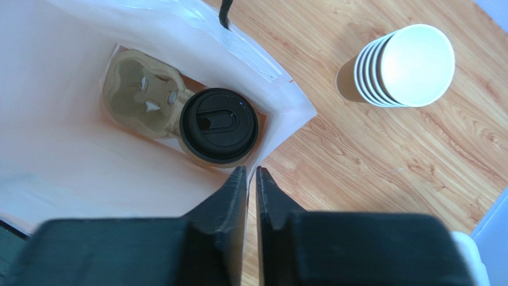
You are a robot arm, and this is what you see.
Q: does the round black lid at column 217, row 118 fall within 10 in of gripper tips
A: yep
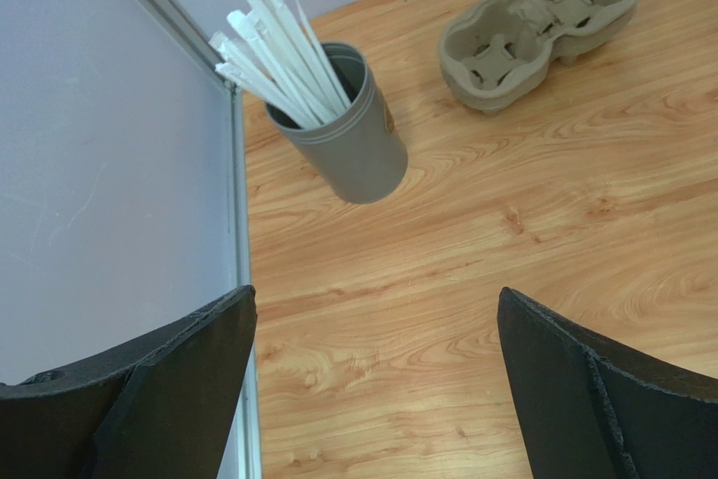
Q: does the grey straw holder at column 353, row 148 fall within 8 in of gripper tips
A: nope
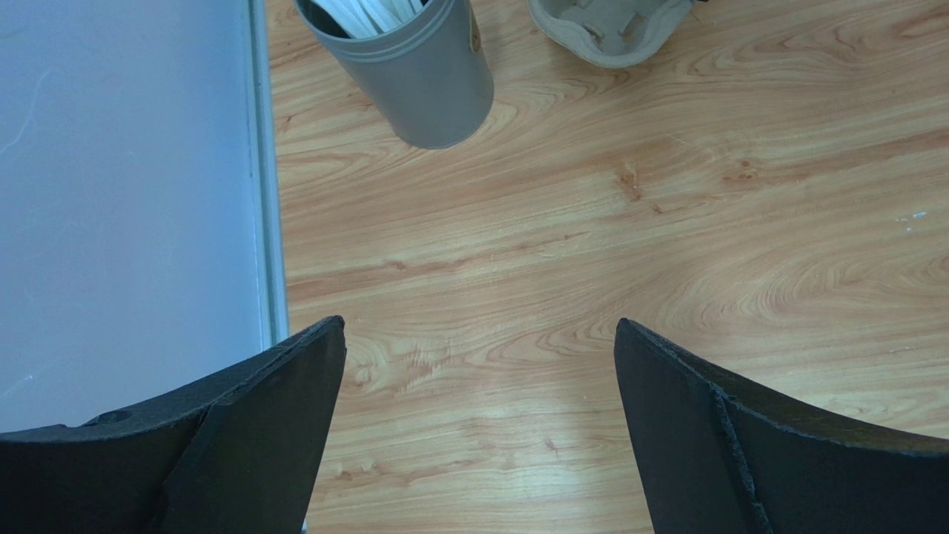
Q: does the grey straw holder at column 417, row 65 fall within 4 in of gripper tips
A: nope
